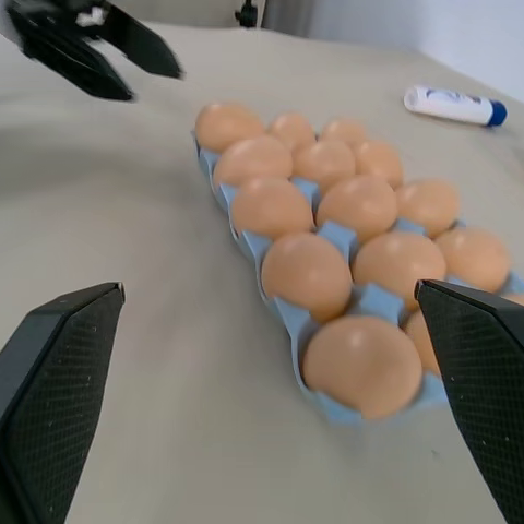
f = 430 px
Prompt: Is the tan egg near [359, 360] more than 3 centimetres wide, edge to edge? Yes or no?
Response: yes

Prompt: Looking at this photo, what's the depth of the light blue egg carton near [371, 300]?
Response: The light blue egg carton near [371, 300] sits 19.9 centimetres from the camera.

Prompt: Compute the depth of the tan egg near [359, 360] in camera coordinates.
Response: The distance from the camera to the tan egg near [359, 360] is 16.5 centimetres.

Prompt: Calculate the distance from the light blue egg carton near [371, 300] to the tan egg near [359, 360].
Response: The light blue egg carton near [371, 300] and the tan egg near [359, 360] sit about 4.2 centimetres from each other.

